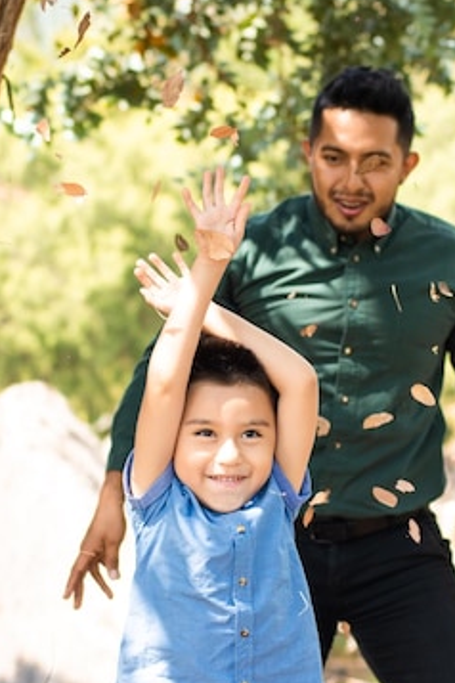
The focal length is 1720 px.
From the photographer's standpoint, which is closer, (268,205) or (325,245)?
(325,245)

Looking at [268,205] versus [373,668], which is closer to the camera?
[373,668]

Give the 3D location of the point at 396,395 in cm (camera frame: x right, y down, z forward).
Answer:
(38, 12, 387)

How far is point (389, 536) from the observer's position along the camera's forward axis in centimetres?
378

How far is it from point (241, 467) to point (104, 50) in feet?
13.2

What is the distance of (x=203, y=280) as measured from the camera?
120 inches

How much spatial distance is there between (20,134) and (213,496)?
330 cm

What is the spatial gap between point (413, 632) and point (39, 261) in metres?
25.1

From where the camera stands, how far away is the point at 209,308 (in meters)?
3.18

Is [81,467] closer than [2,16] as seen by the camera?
No

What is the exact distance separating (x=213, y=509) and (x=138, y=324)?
83.7 ft

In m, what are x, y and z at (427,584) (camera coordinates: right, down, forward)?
(0.44, 0.53, 3.74)

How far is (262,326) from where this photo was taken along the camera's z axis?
3.93 meters

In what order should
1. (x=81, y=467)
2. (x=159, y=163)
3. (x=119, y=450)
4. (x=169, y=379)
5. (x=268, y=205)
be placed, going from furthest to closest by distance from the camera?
(x=159, y=163), (x=81, y=467), (x=268, y=205), (x=119, y=450), (x=169, y=379)

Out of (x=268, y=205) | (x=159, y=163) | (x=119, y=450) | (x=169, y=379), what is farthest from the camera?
(x=159, y=163)

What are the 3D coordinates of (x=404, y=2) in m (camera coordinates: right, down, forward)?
(0.64, -1.22, 6.23)

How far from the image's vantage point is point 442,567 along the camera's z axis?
3797mm

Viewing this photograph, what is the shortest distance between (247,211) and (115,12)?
4646 millimetres

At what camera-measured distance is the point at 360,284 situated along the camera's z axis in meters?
3.92

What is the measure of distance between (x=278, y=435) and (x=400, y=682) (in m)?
0.84

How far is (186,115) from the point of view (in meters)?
6.45

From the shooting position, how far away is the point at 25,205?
28.1 metres

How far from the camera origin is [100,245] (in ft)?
91.6
